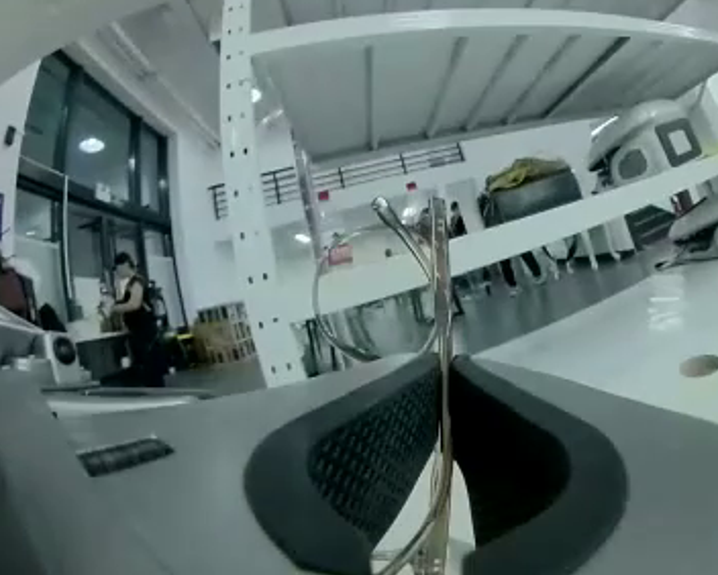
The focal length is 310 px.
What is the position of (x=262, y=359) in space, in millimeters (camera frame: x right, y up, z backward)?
(-127, -96, -426)

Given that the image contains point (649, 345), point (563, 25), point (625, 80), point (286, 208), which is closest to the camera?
point (563, 25)

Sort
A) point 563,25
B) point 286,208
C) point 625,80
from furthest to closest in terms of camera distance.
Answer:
point 286,208
point 625,80
point 563,25

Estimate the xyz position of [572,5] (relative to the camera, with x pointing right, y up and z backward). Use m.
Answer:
(0.791, 1.094, -0.671)

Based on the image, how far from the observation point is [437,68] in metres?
0.571

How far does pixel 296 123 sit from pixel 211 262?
6469mm

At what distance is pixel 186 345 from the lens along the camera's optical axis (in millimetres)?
5294

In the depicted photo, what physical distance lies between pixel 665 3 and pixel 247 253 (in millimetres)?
1927

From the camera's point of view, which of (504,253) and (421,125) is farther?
(421,125)

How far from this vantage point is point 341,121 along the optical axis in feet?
2.524

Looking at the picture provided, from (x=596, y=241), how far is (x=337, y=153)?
3360mm

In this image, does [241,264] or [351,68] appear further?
[351,68]

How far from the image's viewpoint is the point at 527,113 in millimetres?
884

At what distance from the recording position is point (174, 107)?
16.836 feet

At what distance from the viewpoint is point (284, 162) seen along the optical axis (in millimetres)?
6405

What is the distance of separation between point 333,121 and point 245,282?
21.71 inches

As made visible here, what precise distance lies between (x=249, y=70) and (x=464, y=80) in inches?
20.99

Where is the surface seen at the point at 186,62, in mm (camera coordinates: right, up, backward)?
(-3089, 3356, -4120)

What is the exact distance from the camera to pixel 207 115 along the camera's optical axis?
577.4cm

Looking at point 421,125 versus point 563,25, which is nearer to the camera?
point 563,25

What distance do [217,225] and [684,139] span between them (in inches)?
302.05

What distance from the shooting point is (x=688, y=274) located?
746mm

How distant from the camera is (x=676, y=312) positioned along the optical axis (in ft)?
1.926
